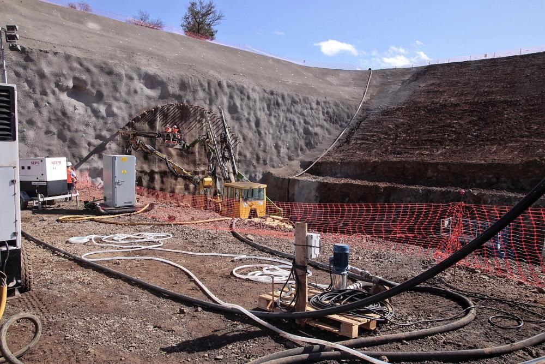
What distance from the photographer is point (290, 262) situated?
8.06 metres

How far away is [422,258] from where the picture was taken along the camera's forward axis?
8742mm

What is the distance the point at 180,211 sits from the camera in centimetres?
1505

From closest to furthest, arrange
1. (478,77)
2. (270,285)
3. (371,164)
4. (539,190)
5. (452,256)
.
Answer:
(539,190), (452,256), (270,285), (371,164), (478,77)

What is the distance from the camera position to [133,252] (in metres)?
8.76

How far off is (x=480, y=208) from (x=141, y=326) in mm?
14156

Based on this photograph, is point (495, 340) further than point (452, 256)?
Yes

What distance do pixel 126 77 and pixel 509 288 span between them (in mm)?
19763

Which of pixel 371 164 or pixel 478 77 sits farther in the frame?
pixel 478 77

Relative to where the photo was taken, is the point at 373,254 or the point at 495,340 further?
the point at 373,254

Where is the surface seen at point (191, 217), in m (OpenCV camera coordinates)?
(-2.77, 1.20, 13.84)

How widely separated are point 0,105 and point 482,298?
7293mm

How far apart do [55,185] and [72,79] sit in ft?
22.2

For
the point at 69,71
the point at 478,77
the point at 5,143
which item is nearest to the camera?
the point at 5,143

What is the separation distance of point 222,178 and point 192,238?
1312cm

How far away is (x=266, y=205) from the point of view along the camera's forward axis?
69.2ft

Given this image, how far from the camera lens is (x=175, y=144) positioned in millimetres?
19797

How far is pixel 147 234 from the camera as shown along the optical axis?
10359 millimetres

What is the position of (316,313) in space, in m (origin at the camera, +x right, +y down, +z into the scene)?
(0.47, 1.39, 4.32)

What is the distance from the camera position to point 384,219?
1748 cm

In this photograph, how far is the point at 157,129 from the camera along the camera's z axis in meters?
21.6

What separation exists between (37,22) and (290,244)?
1916 cm

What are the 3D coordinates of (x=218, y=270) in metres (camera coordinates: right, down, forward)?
(-1.00, 1.64, 7.52)
